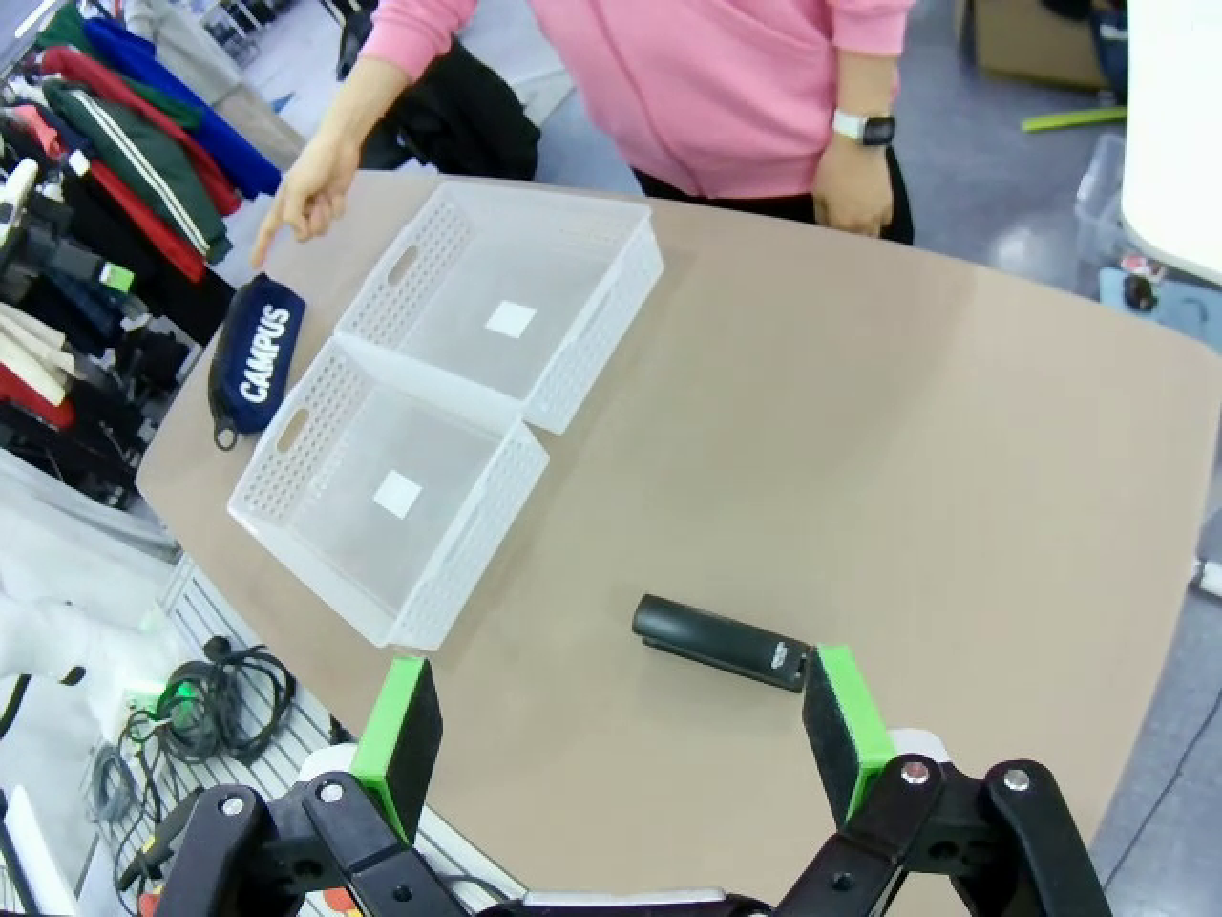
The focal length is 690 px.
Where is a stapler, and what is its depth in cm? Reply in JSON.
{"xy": [724, 644], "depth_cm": 42.5}
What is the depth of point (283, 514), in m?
0.68
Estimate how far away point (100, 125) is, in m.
1.22
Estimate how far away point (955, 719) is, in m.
0.39
